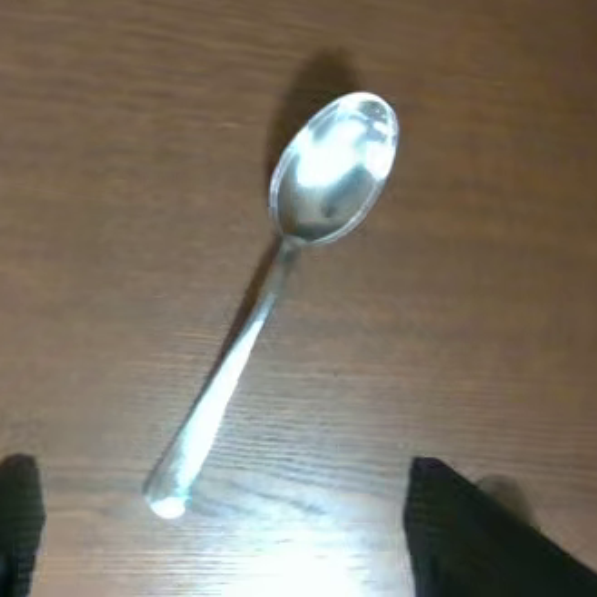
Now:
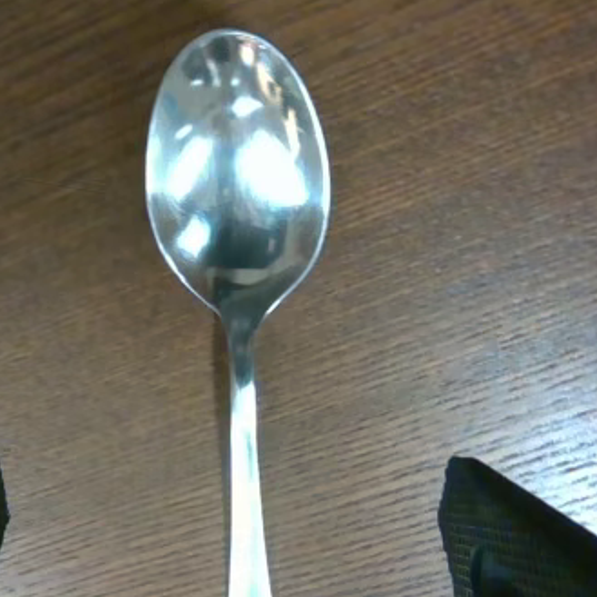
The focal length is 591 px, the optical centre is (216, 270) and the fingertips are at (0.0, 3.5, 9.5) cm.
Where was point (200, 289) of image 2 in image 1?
[284, 215]
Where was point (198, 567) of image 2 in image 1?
[185, 384]
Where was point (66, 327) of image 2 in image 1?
[186, 201]
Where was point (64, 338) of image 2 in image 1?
[181, 207]
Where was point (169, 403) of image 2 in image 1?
[221, 275]
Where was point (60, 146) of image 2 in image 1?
[243, 100]
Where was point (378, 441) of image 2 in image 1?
[333, 346]
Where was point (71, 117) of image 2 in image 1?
[257, 89]
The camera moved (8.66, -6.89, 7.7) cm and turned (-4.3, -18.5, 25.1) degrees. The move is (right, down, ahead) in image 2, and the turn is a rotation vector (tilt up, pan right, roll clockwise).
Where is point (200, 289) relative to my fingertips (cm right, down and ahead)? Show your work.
Same point in image 1: (284, 215)
Lens distortion: small
Corrected for the turn = (284, 215) rotated by (4.3, 18.5, -25.1) degrees = (443, 94)
Shift in x = 443 - 200 = 243 px
Pixels from centre = 443 - 216 = 227 px
Depth = (focal length · move right - pixels from centre · move ahead) / shift = (591 · 8.66 - 227 · 7.7) / 243 = (5118.06 - 1747.9) / 243 = 3370.16 / 243 = 13.9 cm
Right of the camera = (x - centre x) · depth / focal length = (200 - 216) · 13.9 / 591 = -0.4 cm
Down from the camera = (y - centre y) · depth / focal length = (289 - 270) · 13.9 / 591 = 0.4 cm
From the fingertips = (right, down, depth) - fingertips = (-0.4, 0.4, 13.9) - (0.0, 3.5, 9.5) = (-0.4, -3.1, 4.4) cm
Between the fingers? no
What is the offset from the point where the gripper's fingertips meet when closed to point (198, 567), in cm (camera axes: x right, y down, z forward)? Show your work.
Same point in image 1: (185, 384)
Lens distortion: small
Corrected for the turn = (185, 384) rotated by (4.3, 18.5, -25.1) degrees = (417, 304)
Shift in y = 304 - 567 = -263 px
Pixels from centre = 304 - 270 = 34 px
Depth = (focal length · move down - pixels from centre · move ahead) / shift = (591 · (-6.89) - 34 · 7.7) / (-263) = (-4071.99 - 261.8) / (-263) = -4333.79 / (-263) = 16.5 cm
Right of the camera = (x - centre x) · depth / focal length = (198 - 216) · 16.5 / 591 = -0.5 cm
Down from the camera = (y - centre y) · depth / focal length = (567 - 270) · 16.5 / 591 = 8.3 cm
From the fingertips = (right, down, depth) - fingertips = (-0.5, 8.3, 16.5) - (0.0, 3.5, 9.5) = (-0.5, 4.8, 7.0) cm
Between the fingers? no
